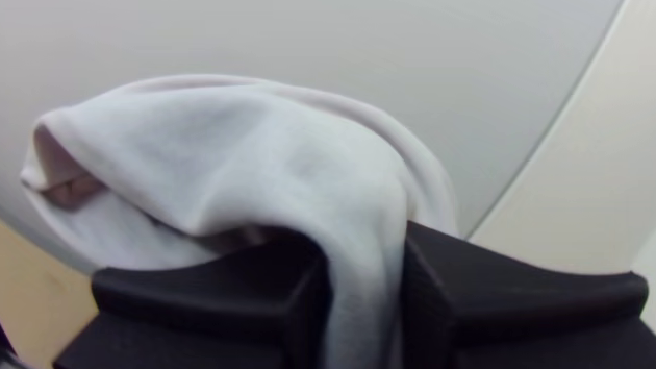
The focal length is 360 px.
**Question:** Which is nearer in depth, the point at column 578, row 144 or the point at column 401, row 42?
A. the point at column 578, row 144
B. the point at column 401, row 42
**Answer:** B

**Question:** Relative to the camera, is the point at column 570, row 339 nearer than the point at column 356, row 19?
A. Yes
B. No
**Answer:** A

**Question:** How far from the camera would you say the point at column 412, row 20 is?
A. 69.8 cm
B. 40.6 cm
**Answer:** B

**Question:** Estimate the camera's range to the point at column 265, row 24.
A. 145.9 cm
B. 74.0 cm
C. 37.5 cm
**Answer:** C

**Question:** Please determine how far apart the point at column 356, row 19 and the point at column 337, row 58 are.
A. 2.8 cm
B. 5.4 cm
**Answer:** B

**Question:** Depth reading at the point at column 337, row 58?
A. 26.1 cm
B. 41.4 cm
**Answer:** B

